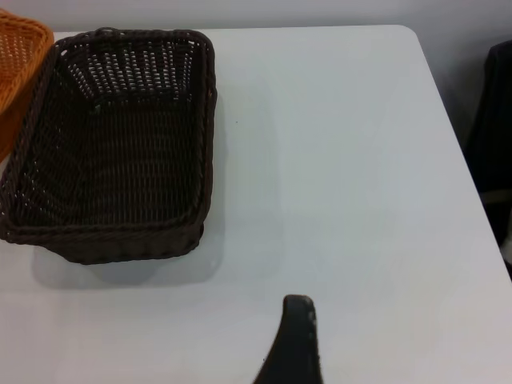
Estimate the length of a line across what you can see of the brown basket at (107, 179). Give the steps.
Physical size ≈ 19.6 cm
Edge pixels: (17, 141), (211, 151)
Apparent size = sqrt((211 - 17)^2 + (151 - 141)^2) = 194 px
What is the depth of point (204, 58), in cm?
56.1
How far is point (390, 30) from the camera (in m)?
0.71
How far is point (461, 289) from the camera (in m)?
0.49
